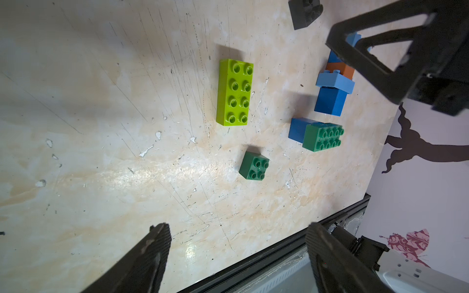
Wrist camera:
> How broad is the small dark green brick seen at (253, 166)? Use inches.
About 1.4 inches across.
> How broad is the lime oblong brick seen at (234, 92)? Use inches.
About 1.4 inches across.
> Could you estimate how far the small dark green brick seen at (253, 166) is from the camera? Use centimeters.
Around 22.0 centimeters.
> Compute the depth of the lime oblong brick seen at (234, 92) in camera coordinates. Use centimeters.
Looks like 17.3 centimeters.
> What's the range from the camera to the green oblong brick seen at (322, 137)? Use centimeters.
Around 21.3 centimeters.
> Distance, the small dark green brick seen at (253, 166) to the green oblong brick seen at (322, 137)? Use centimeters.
9.5 centimeters
